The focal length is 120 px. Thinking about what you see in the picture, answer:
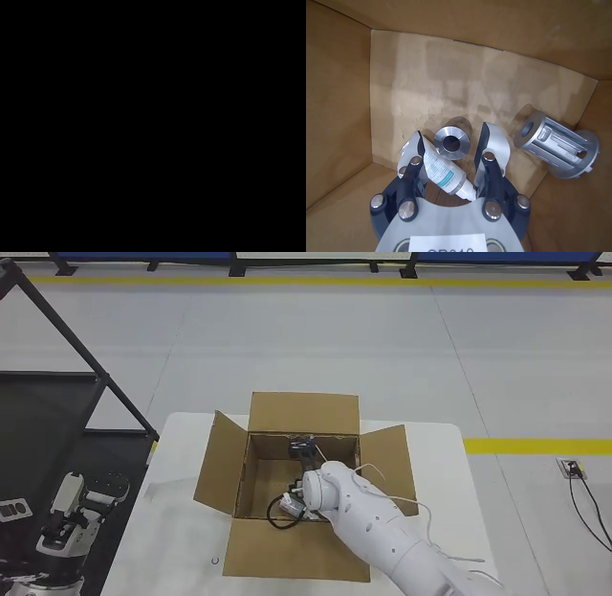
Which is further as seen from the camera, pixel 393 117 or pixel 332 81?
pixel 393 117

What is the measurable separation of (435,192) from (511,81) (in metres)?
0.20

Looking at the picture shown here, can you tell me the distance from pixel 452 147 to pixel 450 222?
74mm

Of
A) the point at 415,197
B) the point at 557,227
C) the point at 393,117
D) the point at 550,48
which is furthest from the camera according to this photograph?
the point at 393,117

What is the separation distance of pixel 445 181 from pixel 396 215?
0.10m

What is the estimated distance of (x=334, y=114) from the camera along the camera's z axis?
0.429 ft

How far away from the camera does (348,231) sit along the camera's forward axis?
4.55 inches

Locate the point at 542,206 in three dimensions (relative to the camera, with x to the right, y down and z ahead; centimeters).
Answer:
(11.6, 11.2, 15.6)

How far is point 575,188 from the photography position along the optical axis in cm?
12.1

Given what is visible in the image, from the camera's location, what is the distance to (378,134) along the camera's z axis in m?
0.19

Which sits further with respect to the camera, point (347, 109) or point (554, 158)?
point (347, 109)

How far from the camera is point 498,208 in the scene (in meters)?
0.06

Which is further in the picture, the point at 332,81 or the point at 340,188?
the point at 340,188

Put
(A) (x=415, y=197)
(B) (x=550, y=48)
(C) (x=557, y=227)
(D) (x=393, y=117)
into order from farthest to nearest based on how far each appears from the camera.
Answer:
(D) (x=393, y=117) → (C) (x=557, y=227) → (B) (x=550, y=48) → (A) (x=415, y=197)

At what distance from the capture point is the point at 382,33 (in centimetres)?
14.2

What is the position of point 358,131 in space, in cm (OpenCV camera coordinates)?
(-15.7, 1.0, 17.2)

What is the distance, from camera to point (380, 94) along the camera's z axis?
170 millimetres

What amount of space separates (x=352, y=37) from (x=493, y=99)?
0.608 feet

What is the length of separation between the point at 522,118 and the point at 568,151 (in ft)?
0.19

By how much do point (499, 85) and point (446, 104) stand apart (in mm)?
73

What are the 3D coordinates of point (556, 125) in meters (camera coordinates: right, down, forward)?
(0.096, 0.000, 0.114)

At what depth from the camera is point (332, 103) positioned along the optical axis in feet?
0.41

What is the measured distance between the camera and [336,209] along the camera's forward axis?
129 millimetres
